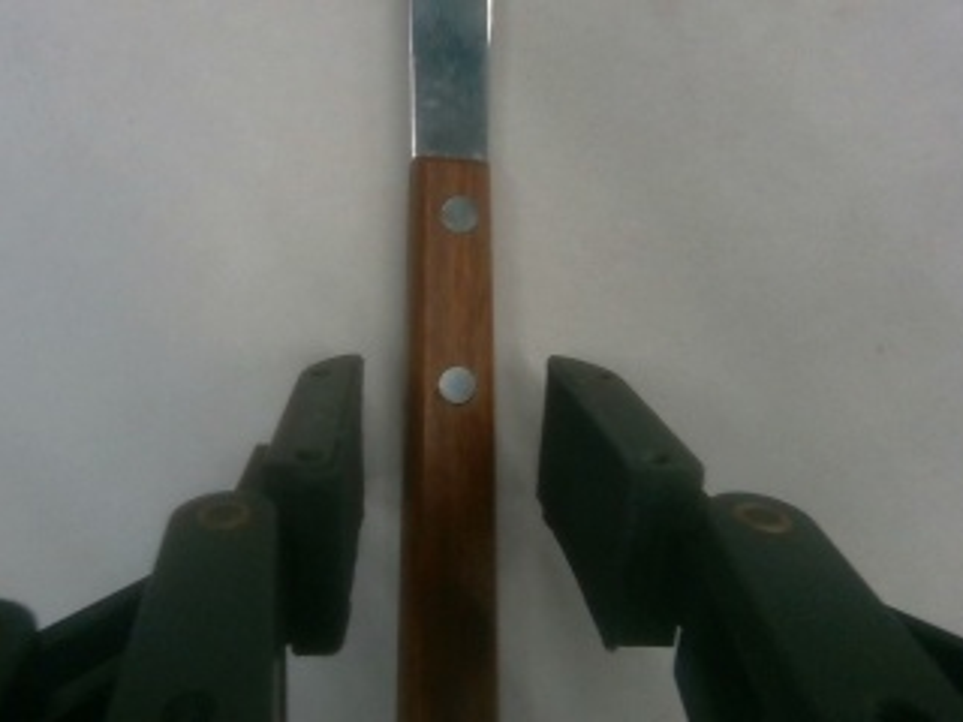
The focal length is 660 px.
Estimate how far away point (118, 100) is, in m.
0.117
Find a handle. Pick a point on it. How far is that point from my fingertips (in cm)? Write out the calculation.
Where the fingertips would meet: pixel (445, 399), depth ≈ 11.2 cm
Handle: pixel (446, 287), depth ≈ 9.0 cm
Forward = object depth - fingertip depth = 9.0 - 11.2 = -2.2 cm
Right of the fingertips ≈ -0.2 cm
Down from the fingertips ≈ -1.7 cm
Total distance = √(forward² + right² + down²) = √((-2.2)² + (-0.2)² + (-1.7)²) = 2.8 cm
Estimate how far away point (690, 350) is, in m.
0.113
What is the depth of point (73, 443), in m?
0.116
